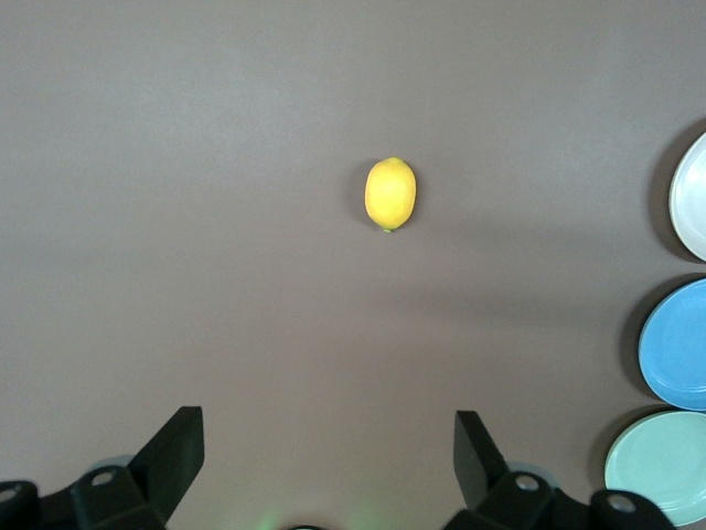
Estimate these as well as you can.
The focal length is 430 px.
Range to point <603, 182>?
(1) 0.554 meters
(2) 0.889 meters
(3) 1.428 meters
1
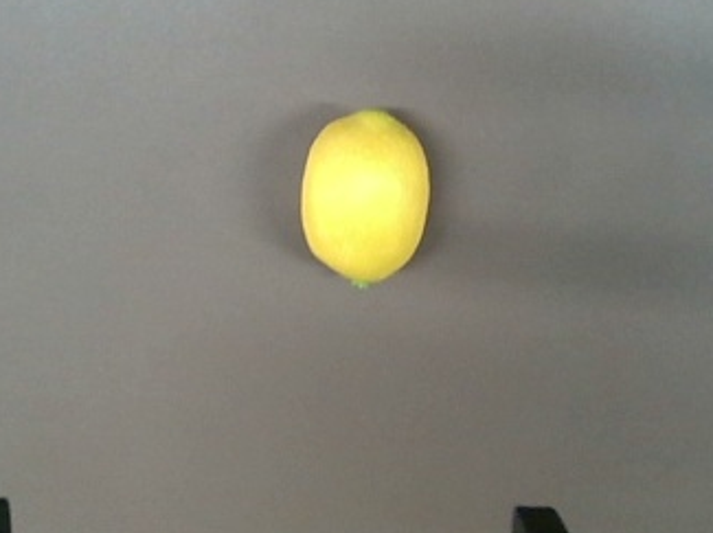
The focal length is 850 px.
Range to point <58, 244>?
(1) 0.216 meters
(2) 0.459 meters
2
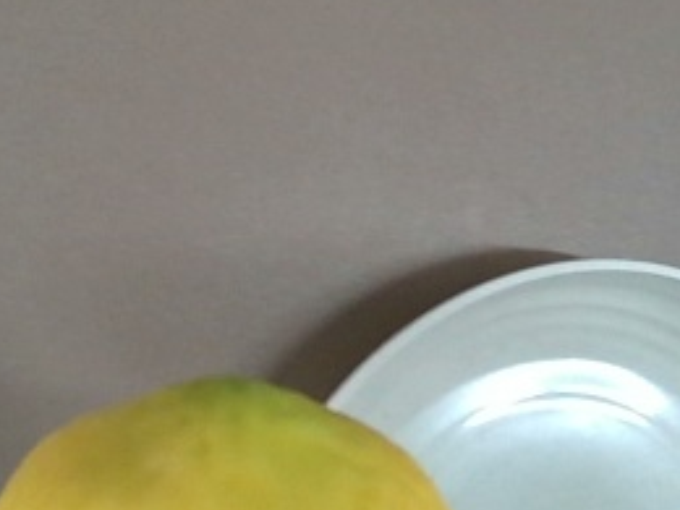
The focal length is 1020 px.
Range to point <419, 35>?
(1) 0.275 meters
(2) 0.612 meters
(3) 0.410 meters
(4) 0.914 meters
1
